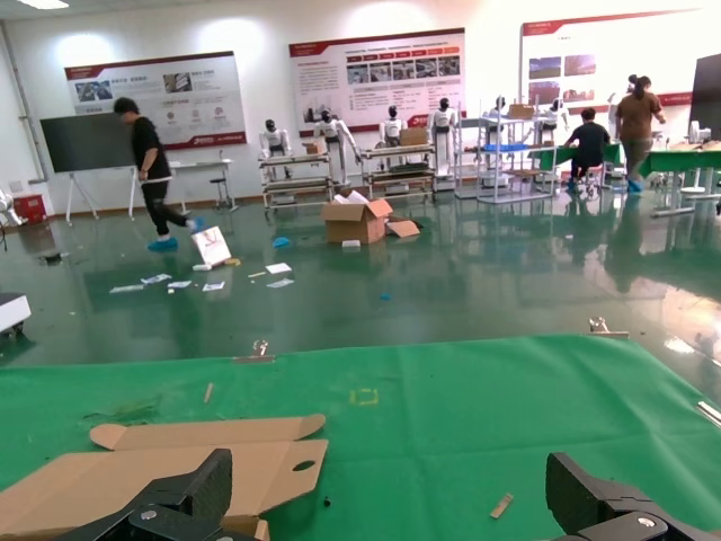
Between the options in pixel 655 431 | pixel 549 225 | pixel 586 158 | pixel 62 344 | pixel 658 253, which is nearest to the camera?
pixel 655 431

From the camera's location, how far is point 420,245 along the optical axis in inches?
179.12

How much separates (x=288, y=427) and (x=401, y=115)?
7.12m

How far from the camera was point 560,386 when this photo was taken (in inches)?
24.01

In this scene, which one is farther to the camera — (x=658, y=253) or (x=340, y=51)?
(x=340, y=51)

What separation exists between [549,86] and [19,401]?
7599mm

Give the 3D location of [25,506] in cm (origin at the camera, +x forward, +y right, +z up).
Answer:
(41.9, -32.4, -22.4)

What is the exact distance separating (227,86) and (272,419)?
7.14m

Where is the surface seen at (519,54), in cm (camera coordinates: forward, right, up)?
(678.5, 243.2, 338.8)

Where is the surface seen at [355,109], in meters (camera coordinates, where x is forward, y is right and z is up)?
(7.066, -0.121, 2.619)

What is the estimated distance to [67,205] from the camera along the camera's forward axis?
23.126 ft

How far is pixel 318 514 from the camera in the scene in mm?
434

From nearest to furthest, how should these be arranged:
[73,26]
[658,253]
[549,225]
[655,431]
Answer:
[655,431] → [658,253] → [549,225] → [73,26]

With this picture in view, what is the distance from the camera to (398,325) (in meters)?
2.79

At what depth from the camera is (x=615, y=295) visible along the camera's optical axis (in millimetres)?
3025

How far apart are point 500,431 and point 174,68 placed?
7.51 meters

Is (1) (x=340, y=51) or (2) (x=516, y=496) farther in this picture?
(1) (x=340, y=51)

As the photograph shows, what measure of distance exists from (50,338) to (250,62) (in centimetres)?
530.4

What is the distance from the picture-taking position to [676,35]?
6367 mm

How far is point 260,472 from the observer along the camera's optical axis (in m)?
0.46

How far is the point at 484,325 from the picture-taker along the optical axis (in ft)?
8.92

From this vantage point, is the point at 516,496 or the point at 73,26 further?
the point at 73,26

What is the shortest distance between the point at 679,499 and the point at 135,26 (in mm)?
8036
